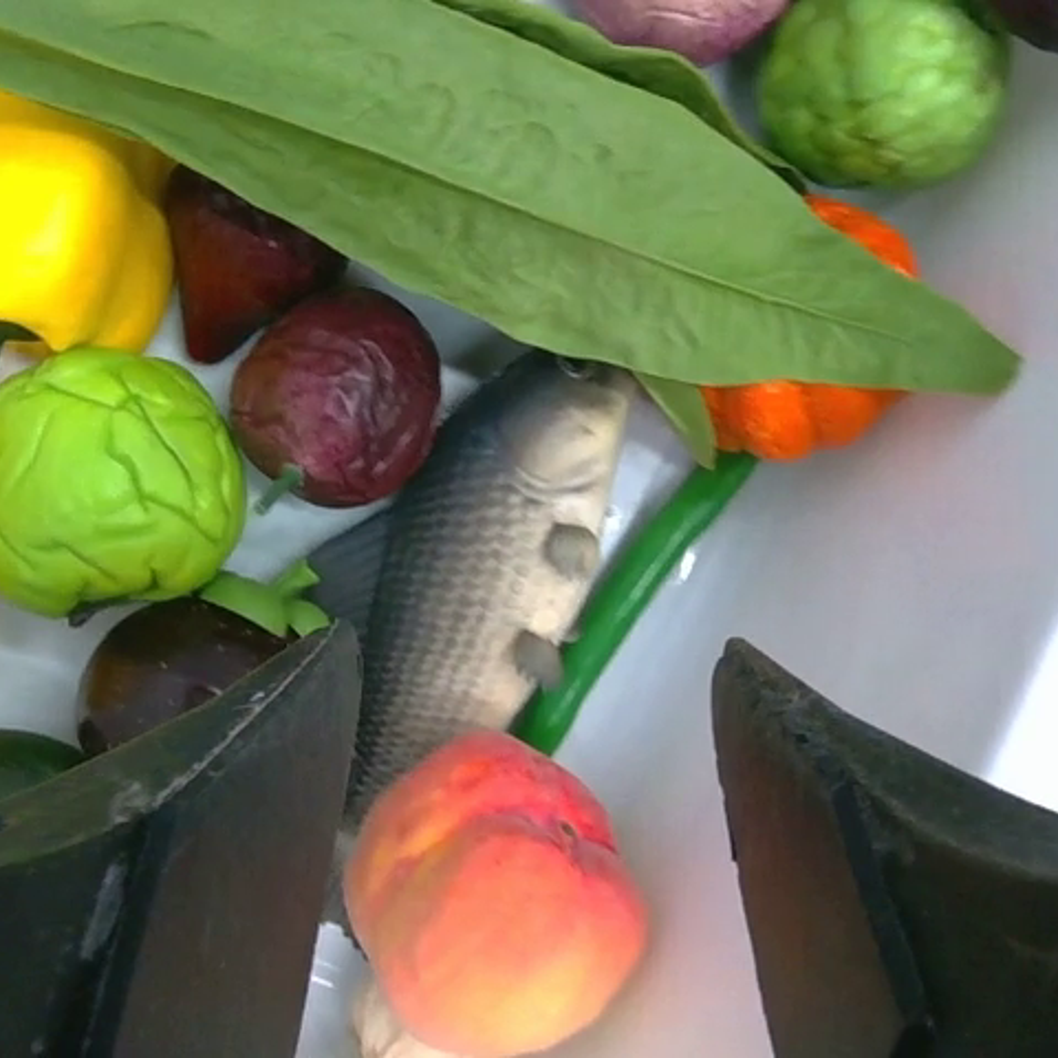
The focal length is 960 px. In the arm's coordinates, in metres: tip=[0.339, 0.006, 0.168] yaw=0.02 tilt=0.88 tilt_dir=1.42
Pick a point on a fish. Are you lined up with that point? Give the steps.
Fish: pixel (459, 574)
Going straight down, the gripper lands at: (455, 600)
Gap right in the picture ~ 0.001 m
Gap up in the picture ~ 0.007 m
Picture right, in the arm's axes = (cos(yaw), sin(yaw)) = (cos(0.02), sin(0.02)) = (1.000, 0.020)
Picture up, in the arm's axes = (-sin(yaw), cos(yaw)) = (-0.020, 1.000)
Move = gap right * picture right + gap up * picture up = 0.001 * (1.000, 0.020) + 0.007 * (-0.020, 1.000) = (0.001, 0.007) m
Goal = tip + move = (0.339, 0.006) + (0.001, 0.007) = (0.340, 0.013) m
Distance to move = sqrt(0.001**2 + 0.007**2) = 0.007 m
Lined up (within 0.02 m)? 0.007 < 0.02, so yes
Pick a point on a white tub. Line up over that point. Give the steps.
White tub: pixel (959, 563)
Going straight down, the gripper lands at: (455, 600)
Gap right in the picture ~ 0.105 m
Gap up in the picture ~ 0.012 m
Picture right, in the arm's axes = (cos(yaw), sin(yaw)) = (cos(0.02), sin(0.02)) = (1.000, 0.020)
Picture up, in the arm's axes = (-sin(yaw), cos(yaw)) = (-0.020, 1.000)
Move = gap right * picture right + gap up * picture up = 0.105 * (1.000, 0.020) + 0.012 * (-0.020, 1.000) = (0.105, 0.014) m
Goal = tip + move = (0.339, 0.006) + (0.105, 0.014) = (0.444, 0.020) m
Distance to move = sqrt(0.105**2 + 0.014**2) = 0.106 m
Lined up before the move (within 0.02 m)? 0.106 >= 0.02, so no
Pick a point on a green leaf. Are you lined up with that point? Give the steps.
Green leaf: pixel (516, 181)
Going straight down, the gripper lands at: (455, 600)
Gap right in the picture ~ 0.009 m
Gap up in the picture ~ 0.099 m
Picture right, in the arm's axes = (cos(yaw), sin(yaw)) = (cos(0.02), sin(0.02)) = (1.000, 0.020)
Picture up, in the arm's axes = (-sin(yaw), cos(yaw)) = (-0.020, 1.000)
Move = gap right * picture right + gap up * picture up = 0.009 * (1.000, 0.020) + 0.099 * (-0.020, 1.000) = (0.007, 0.099) m
Goal = tip + move = (0.339, 0.006) + (0.007, 0.099) = (0.346, 0.105) m
Distance to move = sqrt(0.007**2 + 0.099**2) = 0.099 m
Lined up (within 0.02 m)? 0.099 >= 0.02, so no
